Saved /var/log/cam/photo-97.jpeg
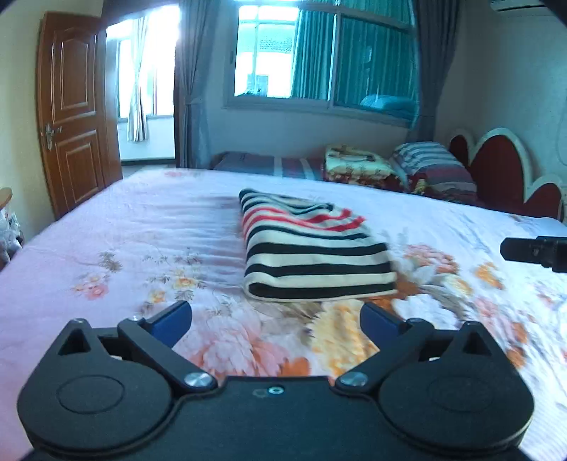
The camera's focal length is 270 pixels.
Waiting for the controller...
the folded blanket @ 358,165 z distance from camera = 149 centimeters
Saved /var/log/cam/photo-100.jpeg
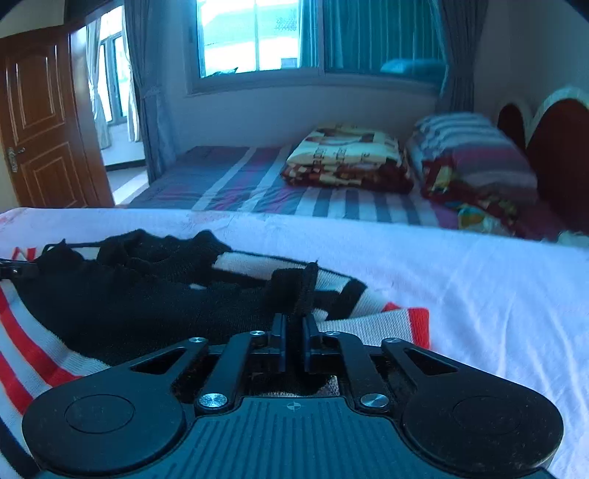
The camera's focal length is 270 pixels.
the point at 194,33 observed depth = 126 centimeters
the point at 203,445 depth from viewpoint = 4 centimeters
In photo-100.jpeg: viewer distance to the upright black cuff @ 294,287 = 16 centimeters
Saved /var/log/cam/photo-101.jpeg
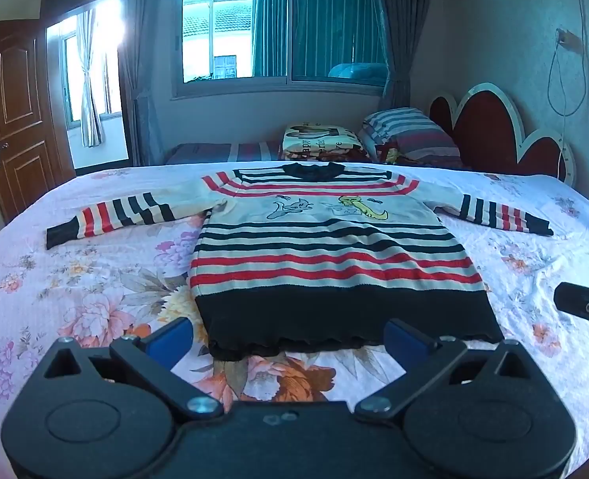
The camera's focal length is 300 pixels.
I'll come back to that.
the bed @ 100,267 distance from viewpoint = 37 centimeters
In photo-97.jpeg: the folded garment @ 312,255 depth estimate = 34 centimeters
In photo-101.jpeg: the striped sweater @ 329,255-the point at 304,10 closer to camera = the striped sweater @ 329,255
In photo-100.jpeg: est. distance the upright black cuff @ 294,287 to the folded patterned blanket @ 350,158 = 90 centimeters
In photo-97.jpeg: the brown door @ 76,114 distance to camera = 146 centimeters
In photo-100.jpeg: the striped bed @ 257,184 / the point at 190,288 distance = 97 centimeters
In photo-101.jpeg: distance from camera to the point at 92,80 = 275 centimeters
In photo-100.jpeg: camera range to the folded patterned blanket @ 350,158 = 95 centimeters
